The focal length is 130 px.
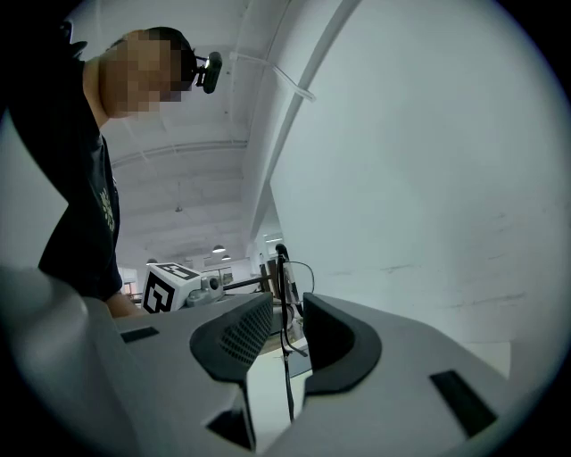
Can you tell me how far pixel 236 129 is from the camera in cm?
185.7

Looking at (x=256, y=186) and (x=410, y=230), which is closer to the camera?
(x=410, y=230)

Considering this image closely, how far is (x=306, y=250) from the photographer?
39.31 inches

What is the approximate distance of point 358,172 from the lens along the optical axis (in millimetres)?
497

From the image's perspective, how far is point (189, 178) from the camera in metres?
2.624

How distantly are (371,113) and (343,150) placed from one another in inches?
7.88

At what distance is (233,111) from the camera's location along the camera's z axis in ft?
5.059

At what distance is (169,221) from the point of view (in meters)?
3.794

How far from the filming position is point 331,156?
615mm

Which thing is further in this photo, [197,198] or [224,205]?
[224,205]

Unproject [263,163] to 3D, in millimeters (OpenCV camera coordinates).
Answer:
(-297, -802, 1589)

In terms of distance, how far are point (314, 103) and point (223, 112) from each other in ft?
5.746

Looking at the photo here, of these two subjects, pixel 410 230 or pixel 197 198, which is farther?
pixel 197 198

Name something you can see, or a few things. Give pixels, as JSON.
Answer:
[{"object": "lenses", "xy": [288, 277]}]

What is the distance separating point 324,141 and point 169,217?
16.568 feet

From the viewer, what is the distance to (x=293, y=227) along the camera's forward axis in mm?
1141

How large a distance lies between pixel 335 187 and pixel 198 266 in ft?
19.034

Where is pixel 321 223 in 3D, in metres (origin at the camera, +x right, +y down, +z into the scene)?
(0.204, -0.023, 0.783)
